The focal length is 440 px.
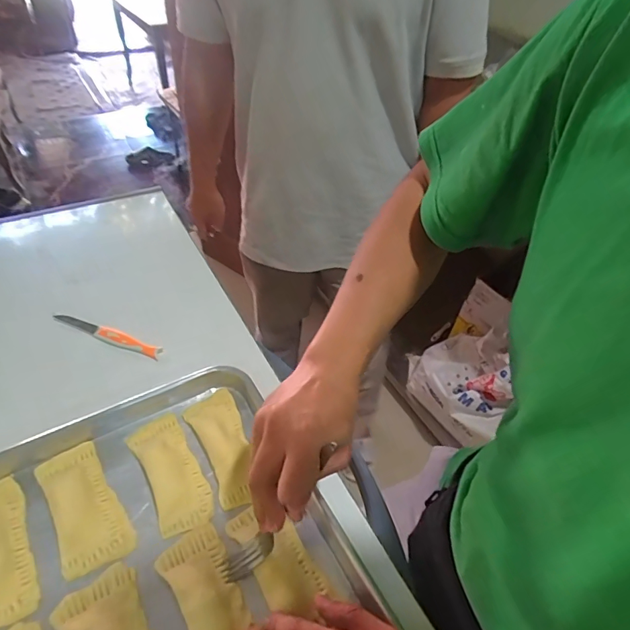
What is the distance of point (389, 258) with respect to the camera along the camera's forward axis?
16.29 inches

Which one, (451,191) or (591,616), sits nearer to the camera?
(591,616)

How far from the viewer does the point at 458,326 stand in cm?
150.5

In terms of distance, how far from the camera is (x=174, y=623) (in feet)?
1.164

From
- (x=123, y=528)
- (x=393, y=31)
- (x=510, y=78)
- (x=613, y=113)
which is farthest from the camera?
(x=393, y=31)

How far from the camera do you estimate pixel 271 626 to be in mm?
342

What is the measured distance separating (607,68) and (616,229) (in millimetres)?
89

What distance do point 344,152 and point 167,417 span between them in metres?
0.536

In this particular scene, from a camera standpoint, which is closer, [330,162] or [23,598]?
[23,598]

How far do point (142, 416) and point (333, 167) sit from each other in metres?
0.531

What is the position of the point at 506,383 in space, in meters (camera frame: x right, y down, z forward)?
(0.489, 0.173, 1.117)

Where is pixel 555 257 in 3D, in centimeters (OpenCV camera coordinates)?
(14.4, -3.5, 26.2)

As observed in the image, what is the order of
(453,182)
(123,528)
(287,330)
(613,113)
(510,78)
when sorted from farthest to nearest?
1. (287,330)
2. (123,528)
3. (453,182)
4. (510,78)
5. (613,113)

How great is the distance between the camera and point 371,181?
0.819 m

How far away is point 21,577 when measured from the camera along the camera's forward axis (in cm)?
37.0

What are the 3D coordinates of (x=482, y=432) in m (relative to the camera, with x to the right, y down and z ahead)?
(0.475, 0.331, 1.244)

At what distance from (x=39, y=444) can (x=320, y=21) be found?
2.019 ft

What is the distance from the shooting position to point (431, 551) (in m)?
0.447

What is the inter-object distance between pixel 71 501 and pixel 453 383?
3.556 feet

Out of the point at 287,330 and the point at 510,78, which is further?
the point at 287,330

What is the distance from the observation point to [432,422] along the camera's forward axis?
153.5 centimetres

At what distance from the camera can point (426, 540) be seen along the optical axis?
46.4 centimetres

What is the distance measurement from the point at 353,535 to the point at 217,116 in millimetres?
824
